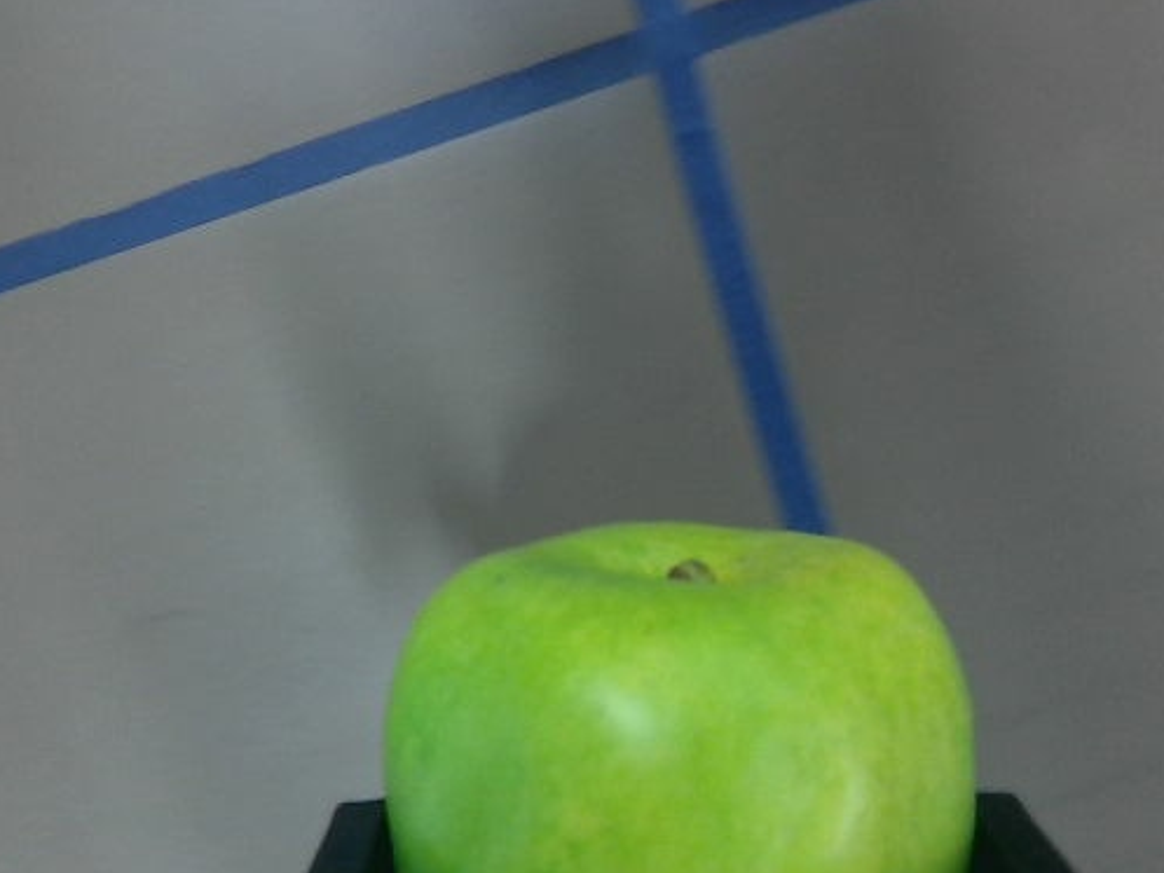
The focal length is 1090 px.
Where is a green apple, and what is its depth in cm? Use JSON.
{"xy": [682, 780], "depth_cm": 13.6}
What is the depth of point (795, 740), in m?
0.138
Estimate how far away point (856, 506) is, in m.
0.243
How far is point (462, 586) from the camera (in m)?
0.159
